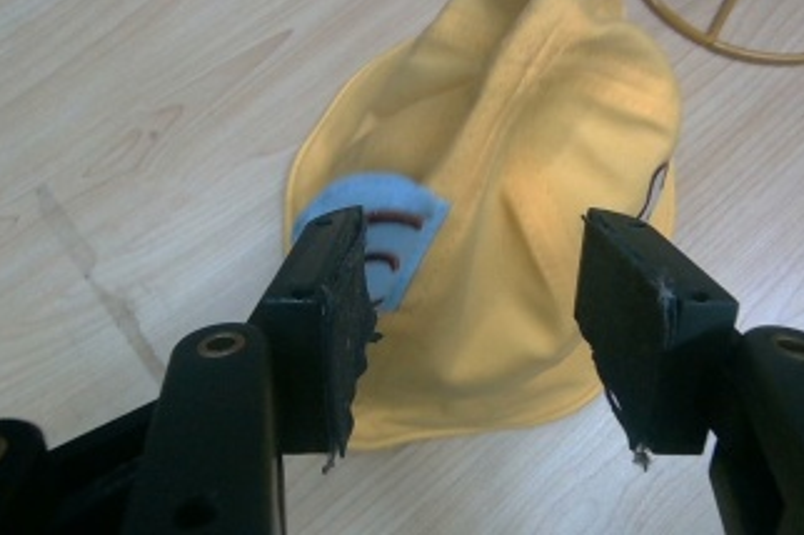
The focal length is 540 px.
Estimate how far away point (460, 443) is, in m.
0.240
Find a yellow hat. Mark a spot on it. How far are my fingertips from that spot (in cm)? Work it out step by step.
Where the fingertips would meet: at (473, 266), depth ≈ 11.2 cm
Yellow hat: at (500, 128), depth ≈ 16.5 cm
Forward = object depth − fingertip depth = 16.5 − 11.2 = 5.3 cm
Right of the fingertips ≈ 1.3 cm
Down from the fingertips ≈ -3.9 cm
Total distance = √(forward² + right² + down²) = √(5.3² + 1.3² + (-3.9)²) = 6.7 cm
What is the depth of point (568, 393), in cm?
23.2
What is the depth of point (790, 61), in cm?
28.5
